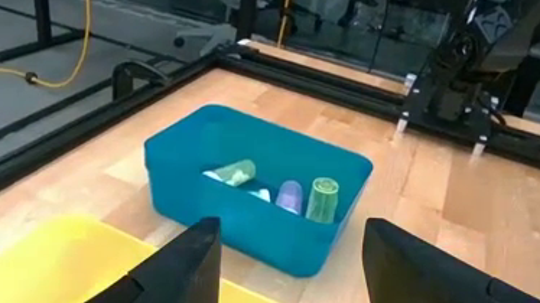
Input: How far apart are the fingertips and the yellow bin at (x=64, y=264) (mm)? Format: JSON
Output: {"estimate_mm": 263}
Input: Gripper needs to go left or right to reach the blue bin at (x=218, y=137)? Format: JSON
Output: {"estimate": "left"}
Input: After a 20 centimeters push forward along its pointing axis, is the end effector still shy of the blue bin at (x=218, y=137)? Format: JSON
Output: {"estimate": true}
